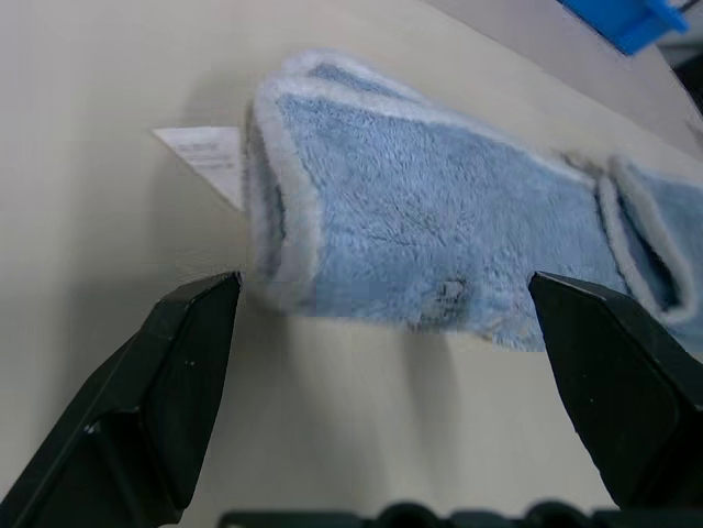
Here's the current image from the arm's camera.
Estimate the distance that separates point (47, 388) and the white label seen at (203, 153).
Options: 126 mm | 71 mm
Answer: 71 mm
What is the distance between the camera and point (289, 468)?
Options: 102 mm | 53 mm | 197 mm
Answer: 102 mm
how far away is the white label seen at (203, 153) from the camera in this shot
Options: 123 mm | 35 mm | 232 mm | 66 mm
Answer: 123 mm
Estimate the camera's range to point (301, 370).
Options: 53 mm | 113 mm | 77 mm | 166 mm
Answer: 113 mm
